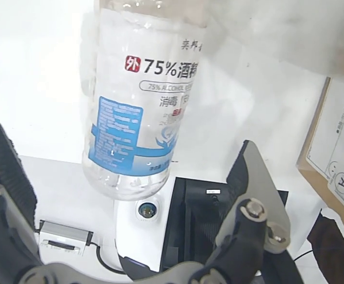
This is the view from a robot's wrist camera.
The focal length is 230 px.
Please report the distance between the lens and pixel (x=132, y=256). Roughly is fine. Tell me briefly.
Estimated at 76 cm.
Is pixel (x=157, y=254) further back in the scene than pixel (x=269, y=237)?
Yes
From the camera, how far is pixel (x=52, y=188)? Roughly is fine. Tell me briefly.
Around 102 cm.
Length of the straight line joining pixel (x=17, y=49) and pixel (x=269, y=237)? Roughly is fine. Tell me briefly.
Roughly 19 cm in a straight line.
